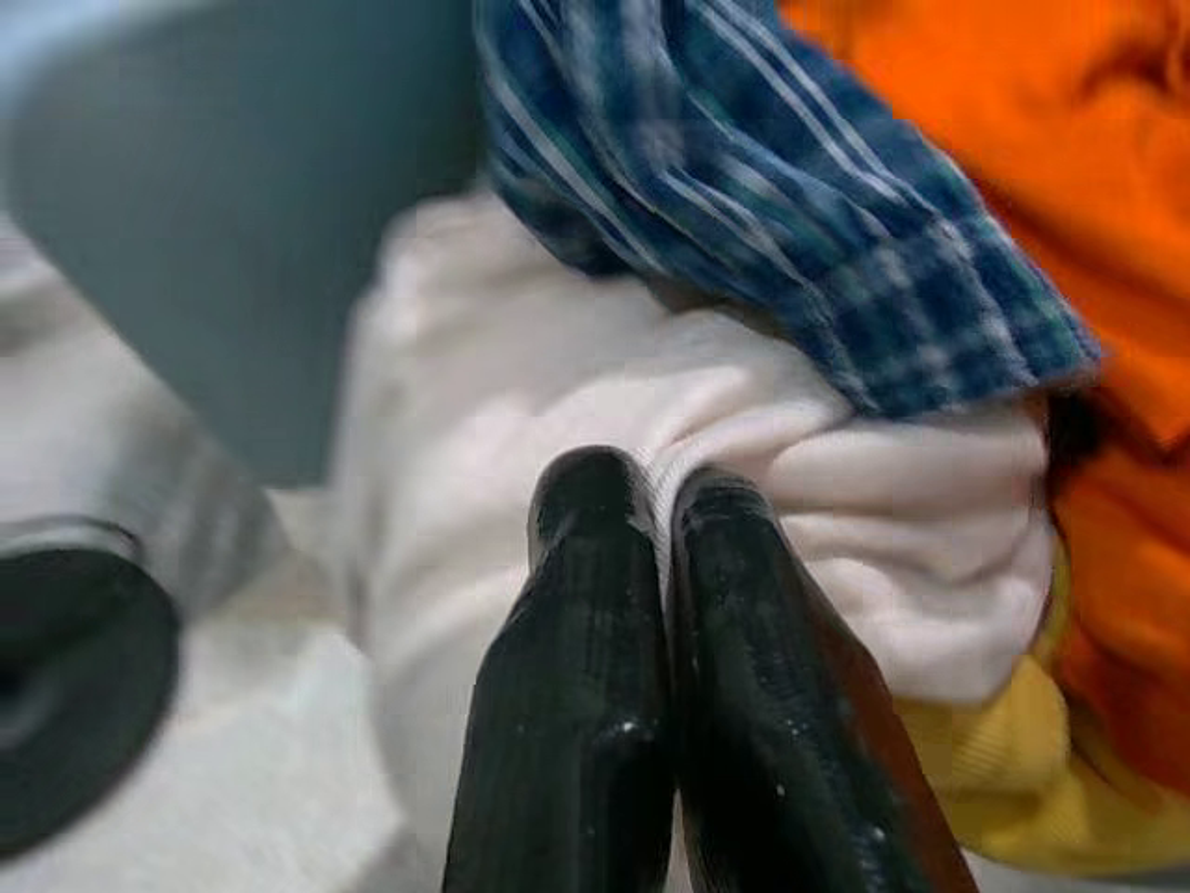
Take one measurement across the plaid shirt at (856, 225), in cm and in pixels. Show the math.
True size ≈ 13.4 cm
Edges: (476, 35), (1096, 345)
Apparent size = √((1096 - 476)² + (345 - 35)²) = 693 px
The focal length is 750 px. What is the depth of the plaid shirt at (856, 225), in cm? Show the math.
Distance = focal length × true size / apparent size = 750 × 13.4 / 693 = 14.5 cm
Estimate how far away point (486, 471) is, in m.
0.149
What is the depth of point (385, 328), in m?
0.213
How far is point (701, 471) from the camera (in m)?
0.110
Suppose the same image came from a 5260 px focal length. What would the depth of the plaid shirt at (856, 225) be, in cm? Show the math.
Distance = focal length × true size / apparent size = 5260 × 13.4 / 693 = 101.7 cm
